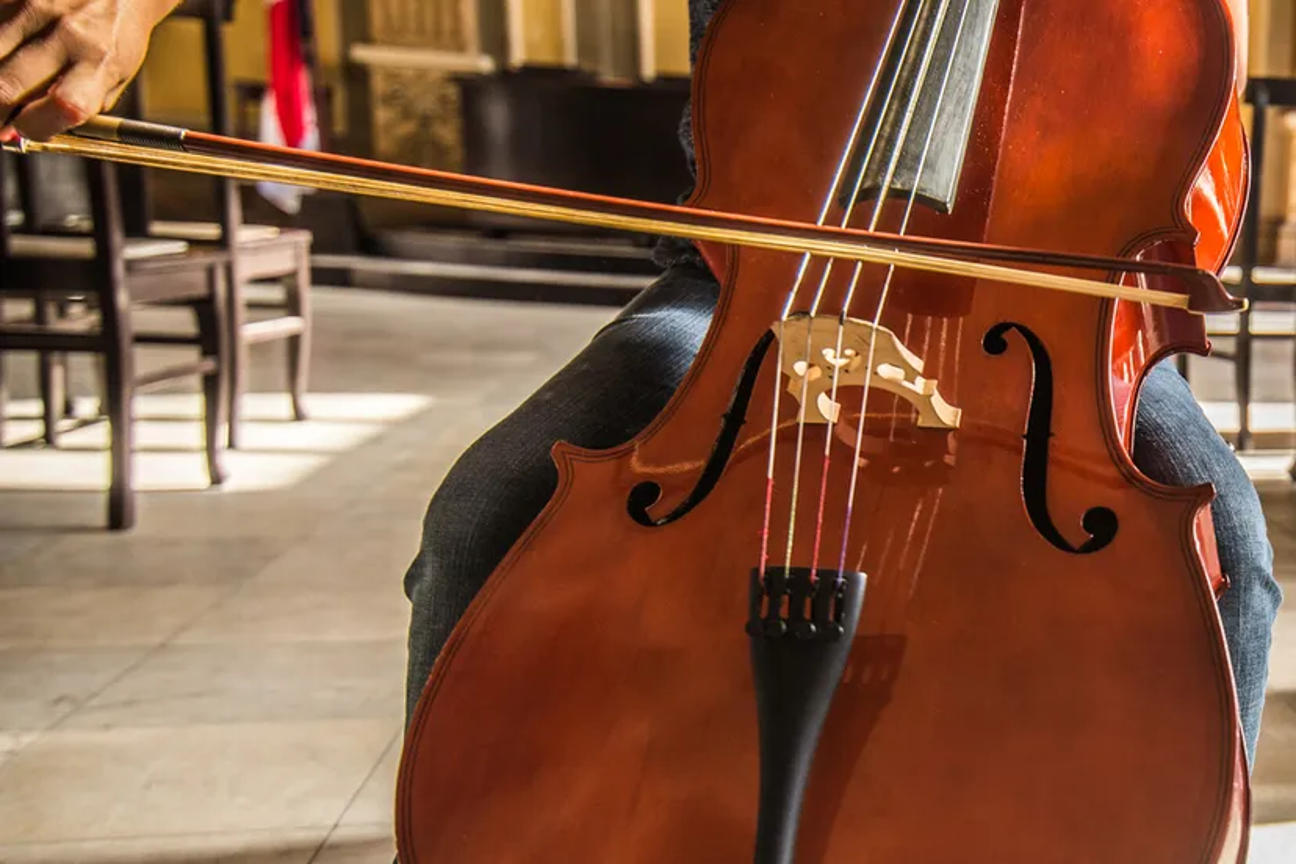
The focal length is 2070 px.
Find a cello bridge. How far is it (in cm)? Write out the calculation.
Position in the image: (849, 367)
Edge pixels: (775, 337), (961, 412)
Span in pixels = sqrt((961 - 775)**2 + (412 - 337)**2) = 201 px
Real span ~ 9.8 cm
Distance from the camera = focal length * real span / span in pixels = 2070 * 9.8 / 201 = 100.9 cm
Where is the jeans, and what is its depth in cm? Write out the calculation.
Position in the image: (650, 382)
Edge pixels: (462, 457), (1263, 514)
Span in pixels = sqrt((1263 - 462)**2 + (514 - 457)**2) = 803 px
Real span ~ 42.3 cm
Distance from the camera = focal length * real span / span in pixels = 2070 * 42.3 / 803 = 109.0 cm
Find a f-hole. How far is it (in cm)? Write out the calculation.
Position in the image: (1038, 450)
Edge pixels: (1007, 321), (1079, 553)
Span in pixels = sqrt((1079 - 1007)**2 + (553 - 321)**2) = 243 px
Real span ~ 11.8 cm
Distance from the camera = focal length * real span / span in pixels = 2070 * 11.8 / 243 = 100.5 cm
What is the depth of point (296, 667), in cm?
161.7
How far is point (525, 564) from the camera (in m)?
1.010
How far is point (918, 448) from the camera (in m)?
1.007
